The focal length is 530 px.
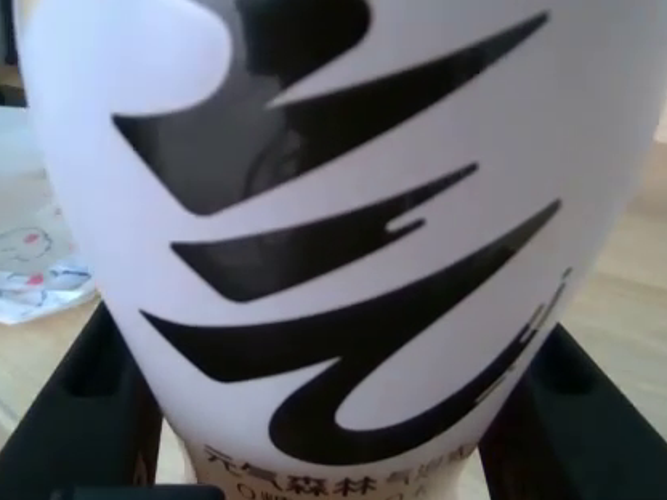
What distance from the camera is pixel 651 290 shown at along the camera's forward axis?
0.34 meters

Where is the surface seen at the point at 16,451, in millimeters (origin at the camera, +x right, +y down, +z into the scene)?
(-43, 28, 66)

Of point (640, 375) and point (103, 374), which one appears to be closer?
point (103, 374)

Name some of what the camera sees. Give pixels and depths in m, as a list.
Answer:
- bottle (355, 226): 0.055 m

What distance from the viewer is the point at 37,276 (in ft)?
1.13

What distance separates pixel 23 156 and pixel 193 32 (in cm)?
55.5

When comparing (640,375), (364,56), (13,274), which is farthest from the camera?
(13,274)

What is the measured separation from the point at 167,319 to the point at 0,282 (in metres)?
0.35

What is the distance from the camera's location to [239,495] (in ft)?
0.28

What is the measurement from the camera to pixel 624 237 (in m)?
0.39

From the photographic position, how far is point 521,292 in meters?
0.07

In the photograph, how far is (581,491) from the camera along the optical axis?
6.8 cm

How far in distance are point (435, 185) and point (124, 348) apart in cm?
6.3

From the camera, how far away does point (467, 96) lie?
0.164 ft

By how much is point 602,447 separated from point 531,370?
0.051 ft

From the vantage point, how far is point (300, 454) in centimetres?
7.4

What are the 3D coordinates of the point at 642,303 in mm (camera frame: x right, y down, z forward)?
(182, 32, 333)

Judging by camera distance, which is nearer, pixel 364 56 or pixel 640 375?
pixel 364 56
